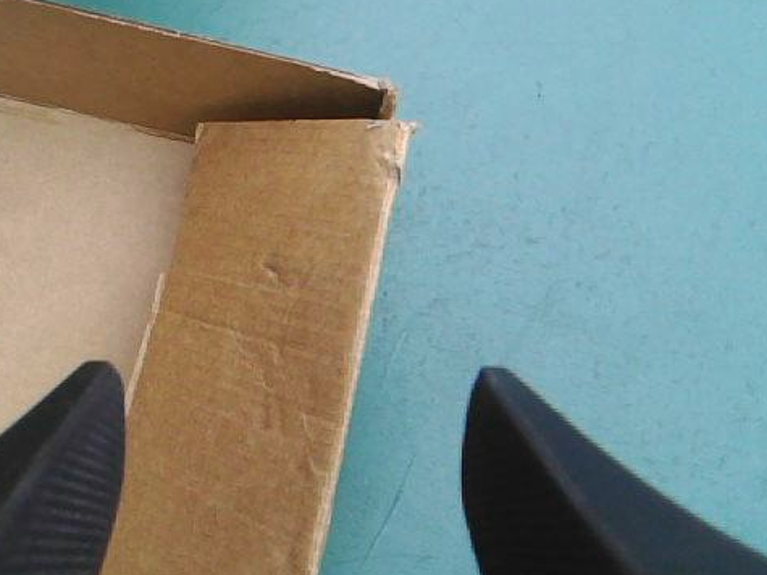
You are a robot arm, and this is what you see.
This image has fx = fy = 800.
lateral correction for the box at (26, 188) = left
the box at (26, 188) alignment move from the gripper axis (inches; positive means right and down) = [-4.5, 1.6]
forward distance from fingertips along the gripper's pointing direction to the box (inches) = 8.8
